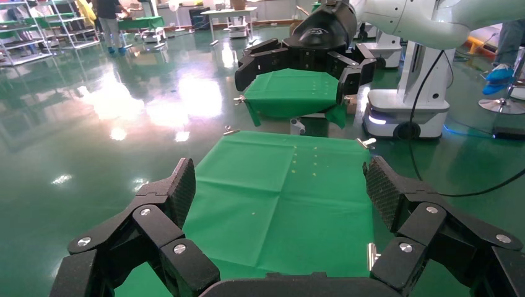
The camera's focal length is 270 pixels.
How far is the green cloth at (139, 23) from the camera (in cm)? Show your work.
True size: about 91.5 cm
Endpoints: (119, 24), (163, 22)
Size in pixels = sqrt((163 - 119)^2 + (24 - 22)^2) = 44 px
Depth = focal length * true size / size in pixels = 270 * 91.5 / 44 = 561.5 cm
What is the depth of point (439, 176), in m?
1.77
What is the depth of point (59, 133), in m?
2.66
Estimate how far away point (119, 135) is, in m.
2.61
